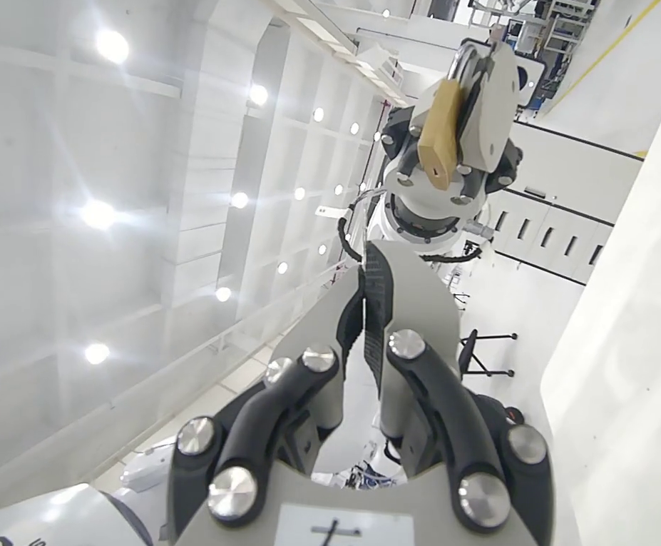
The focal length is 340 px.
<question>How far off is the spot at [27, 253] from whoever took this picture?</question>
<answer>~3.08 m.</answer>
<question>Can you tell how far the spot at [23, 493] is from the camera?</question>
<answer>~3.66 m.</answer>
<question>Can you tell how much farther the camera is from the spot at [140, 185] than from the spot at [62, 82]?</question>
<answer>~0.88 m.</answer>
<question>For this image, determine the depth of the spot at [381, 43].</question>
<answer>~5.06 m.</answer>
